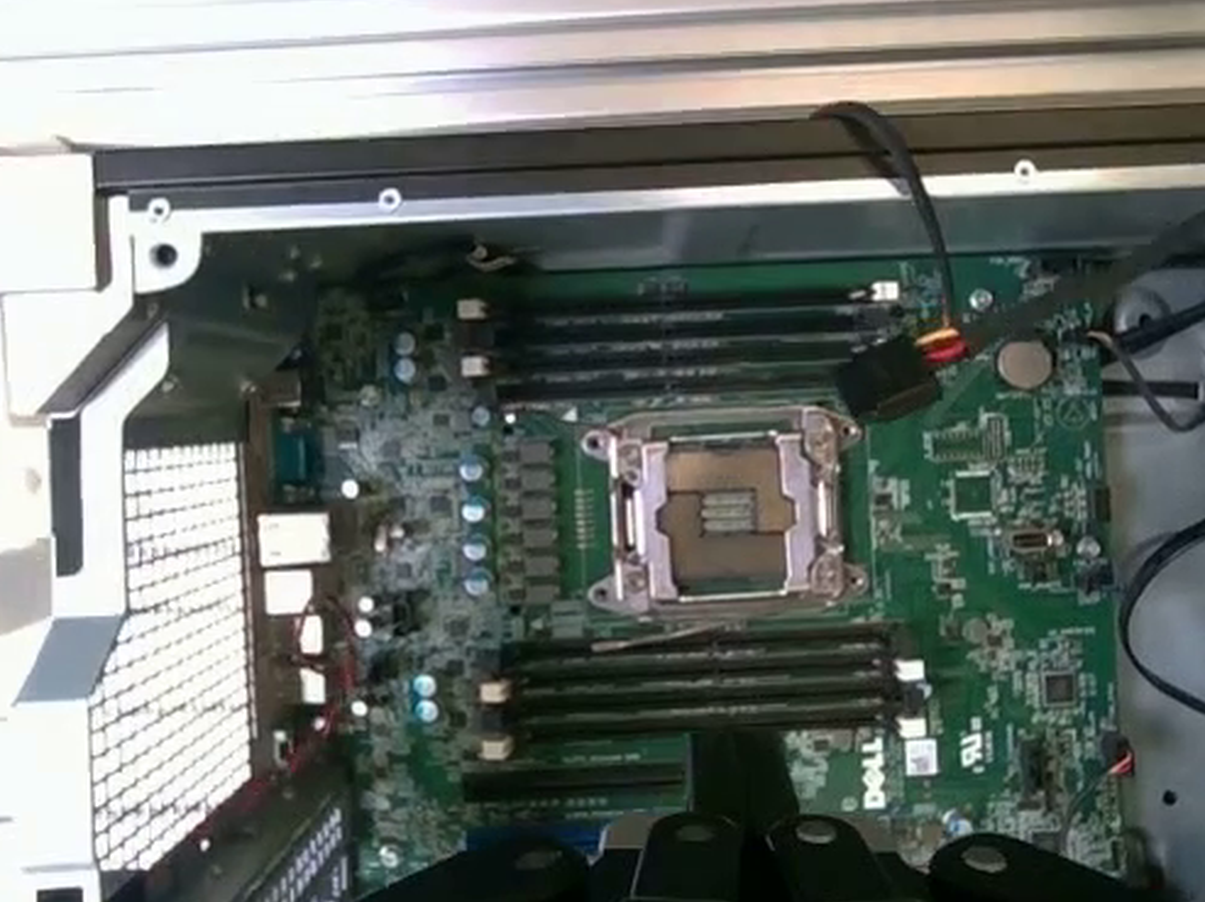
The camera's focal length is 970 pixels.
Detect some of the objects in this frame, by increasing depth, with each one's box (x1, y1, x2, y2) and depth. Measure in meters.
- black cable: [811, 100, 961, 328]; 0.205 m
- black plastic part: [836, 335, 941, 420]; 0.223 m
- black RAM slot: [462, 763, 684, 804]; 0.353 m
- black RAM slot: [511, 670, 892, 719]; 0.354 m
- green computer motherboard: [315, 262, 1119, 890]; 0.354 m
- black RAM slot: [516, 697, 895, 743]; 0.355 m
- black RAM slot: [511, 645, 890, 687]; 0.357 m
- black RAM slot: [501, 621, 895, 670]; 0.357 m
- black RAM slot: [496, 310, 899, 352]; 0.358 m
- black RAM slot: [506, 288, 899, 325]; 0.358 m
- black RAM slot: [499, 369, 831, 406]; 0.358 m

